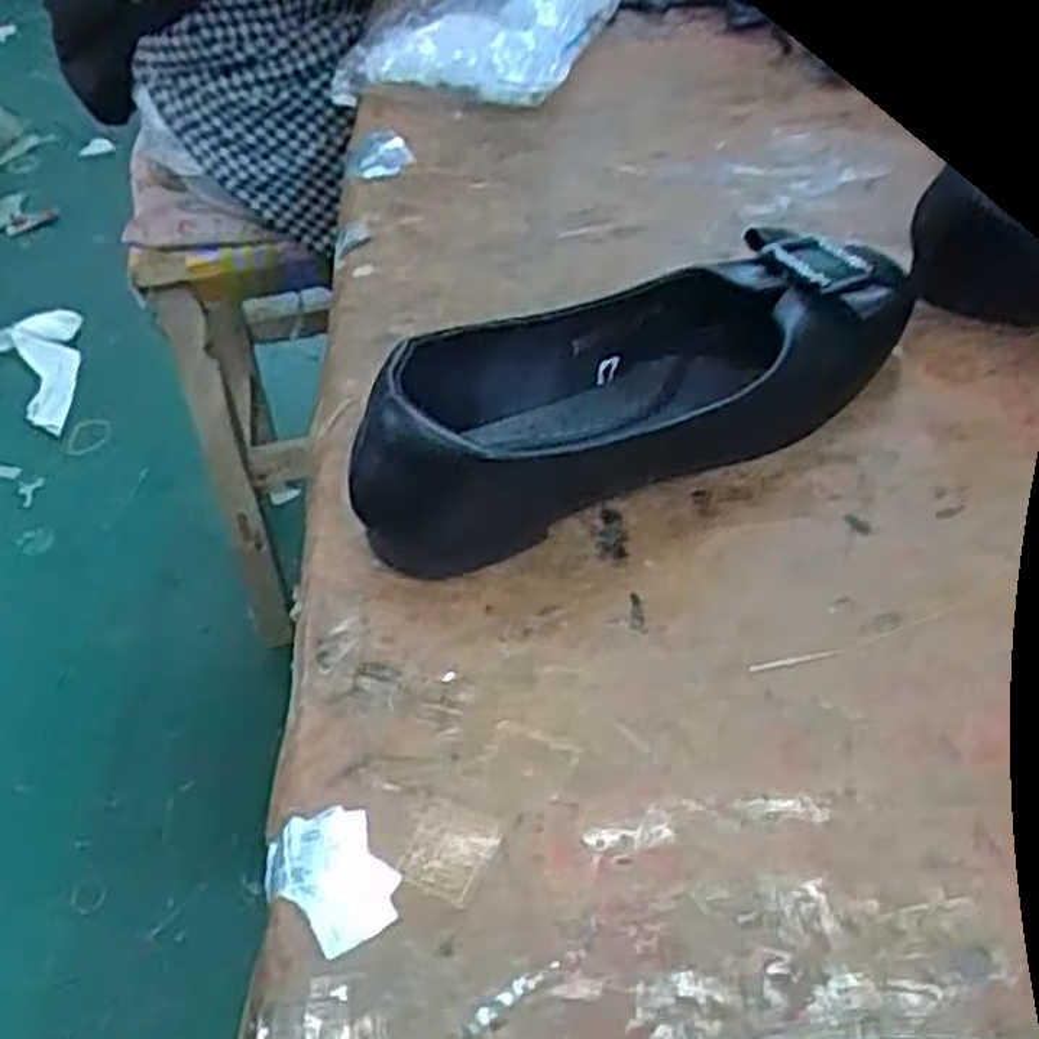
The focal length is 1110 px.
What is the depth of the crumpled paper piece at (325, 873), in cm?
29.4
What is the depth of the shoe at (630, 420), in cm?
39.3
